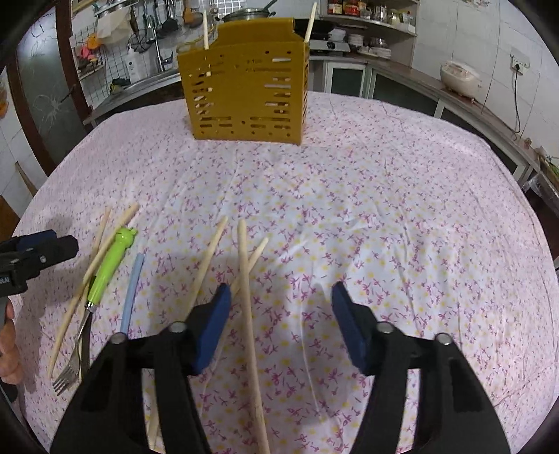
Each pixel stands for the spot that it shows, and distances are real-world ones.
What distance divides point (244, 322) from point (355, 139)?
25.9 centimetres

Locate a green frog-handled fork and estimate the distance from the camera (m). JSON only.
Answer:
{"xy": [105, 276], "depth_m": 0.138}

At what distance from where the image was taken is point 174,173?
223 millimetres

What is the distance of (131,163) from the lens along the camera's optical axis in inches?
9.69

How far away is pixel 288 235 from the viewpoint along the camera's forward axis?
171mm

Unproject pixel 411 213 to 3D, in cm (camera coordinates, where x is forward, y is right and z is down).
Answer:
(18.3, 12.9, -1.5)

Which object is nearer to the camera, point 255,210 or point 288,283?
point 288,283

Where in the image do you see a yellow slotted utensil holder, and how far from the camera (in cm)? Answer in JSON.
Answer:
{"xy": [245, 84], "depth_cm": 20.1}

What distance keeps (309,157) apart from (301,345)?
19.4 cm

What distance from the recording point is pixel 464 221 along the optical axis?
0.174m

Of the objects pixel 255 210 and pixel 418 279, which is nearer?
pixel 418 279

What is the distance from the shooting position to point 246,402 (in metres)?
0.098

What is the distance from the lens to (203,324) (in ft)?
0.253

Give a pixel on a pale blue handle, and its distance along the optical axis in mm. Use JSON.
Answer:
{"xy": [132, 290], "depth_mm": 139}

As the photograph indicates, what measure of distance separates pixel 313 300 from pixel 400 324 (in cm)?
6.6

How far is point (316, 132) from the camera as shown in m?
0.273

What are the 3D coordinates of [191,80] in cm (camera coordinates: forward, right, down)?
(19.9, -10.8, -18.2)

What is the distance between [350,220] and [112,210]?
0.255 m

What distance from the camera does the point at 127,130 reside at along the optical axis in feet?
1.066

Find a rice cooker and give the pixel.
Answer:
[459,79]

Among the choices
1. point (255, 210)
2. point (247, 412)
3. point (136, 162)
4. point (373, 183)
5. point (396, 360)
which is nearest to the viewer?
point (396, 360)
